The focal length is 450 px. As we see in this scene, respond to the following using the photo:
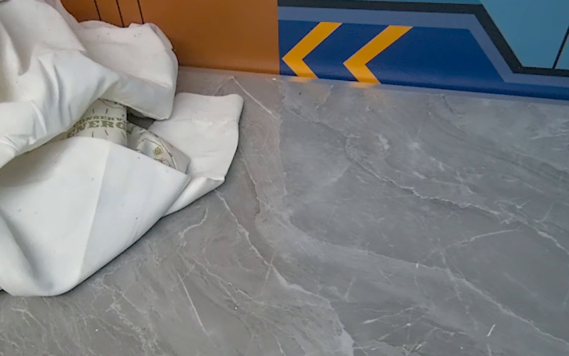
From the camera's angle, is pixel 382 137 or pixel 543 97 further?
pixel 543 97

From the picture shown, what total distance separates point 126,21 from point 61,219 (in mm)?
384

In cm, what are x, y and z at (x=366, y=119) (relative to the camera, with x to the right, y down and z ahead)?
(8.9, -5.9, 53.5)

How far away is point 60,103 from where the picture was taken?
386 mm

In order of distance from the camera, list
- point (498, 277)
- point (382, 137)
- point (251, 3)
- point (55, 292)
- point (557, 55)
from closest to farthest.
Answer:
point (55, 292) < point (498, 277) < point (382, 137) < point (557, 55) < point (251, 3)

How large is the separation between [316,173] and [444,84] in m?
0.236

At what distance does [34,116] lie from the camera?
1.211 feet

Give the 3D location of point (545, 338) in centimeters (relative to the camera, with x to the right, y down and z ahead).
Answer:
(18.5, 10.9, 33.4)

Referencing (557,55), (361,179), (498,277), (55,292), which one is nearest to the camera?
(55,292)

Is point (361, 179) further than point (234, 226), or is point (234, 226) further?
point (361, 179)

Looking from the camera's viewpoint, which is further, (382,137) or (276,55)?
(276,55)

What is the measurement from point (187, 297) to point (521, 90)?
1.512ft

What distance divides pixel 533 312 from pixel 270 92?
36.8cm

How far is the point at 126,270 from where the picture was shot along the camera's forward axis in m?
0.384

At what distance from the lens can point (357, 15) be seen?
1.904ft

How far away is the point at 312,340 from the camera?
1.095 ft

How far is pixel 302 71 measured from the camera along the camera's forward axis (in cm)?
64.3

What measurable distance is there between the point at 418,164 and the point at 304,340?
0.223 m

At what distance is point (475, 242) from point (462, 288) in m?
0.051

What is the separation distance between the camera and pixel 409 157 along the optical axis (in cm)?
48.3

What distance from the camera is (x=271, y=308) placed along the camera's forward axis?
1.161ft

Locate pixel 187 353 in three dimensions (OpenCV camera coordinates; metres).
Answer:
(-0.075, 0.126, 0.325)

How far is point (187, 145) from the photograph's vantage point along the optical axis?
497mm
